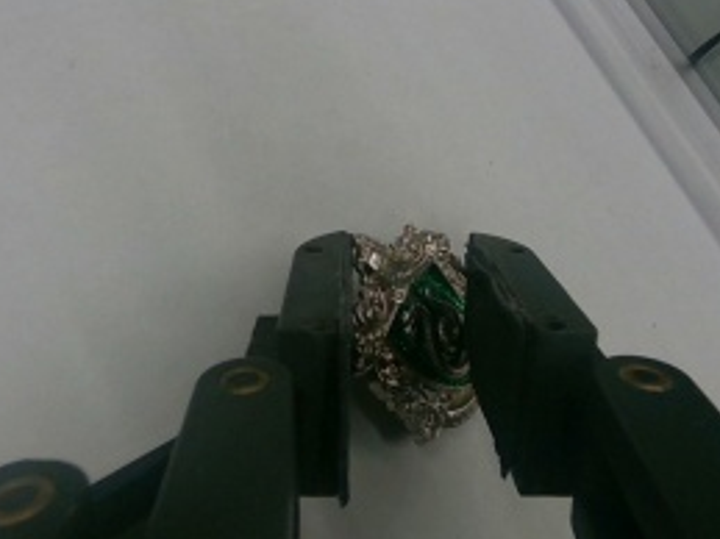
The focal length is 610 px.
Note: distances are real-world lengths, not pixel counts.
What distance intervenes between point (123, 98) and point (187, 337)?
0.156ft

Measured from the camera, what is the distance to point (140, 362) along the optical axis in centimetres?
10.1

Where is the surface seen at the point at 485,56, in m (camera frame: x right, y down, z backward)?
(0.030, -0.051, -0.143)

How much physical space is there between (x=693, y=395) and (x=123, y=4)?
11.9 cm

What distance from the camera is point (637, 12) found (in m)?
0.17

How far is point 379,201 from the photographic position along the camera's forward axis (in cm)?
12.3

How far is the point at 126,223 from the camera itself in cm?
10.7

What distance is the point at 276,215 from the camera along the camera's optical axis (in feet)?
0.38

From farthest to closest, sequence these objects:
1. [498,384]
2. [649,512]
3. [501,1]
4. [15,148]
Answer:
[501,1] → [15,148] → [498,384] → [649,512]

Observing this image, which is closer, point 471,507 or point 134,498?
point 134,498

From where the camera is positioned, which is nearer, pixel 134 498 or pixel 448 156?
pixel 134 498

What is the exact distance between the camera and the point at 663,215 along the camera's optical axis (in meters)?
0.15

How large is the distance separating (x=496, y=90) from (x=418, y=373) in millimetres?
81

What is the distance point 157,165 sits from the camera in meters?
0.11

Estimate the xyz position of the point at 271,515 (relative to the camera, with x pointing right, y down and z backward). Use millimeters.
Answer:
(-7, 20, -51)

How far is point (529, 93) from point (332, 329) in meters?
0.10

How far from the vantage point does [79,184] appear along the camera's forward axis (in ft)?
0.35
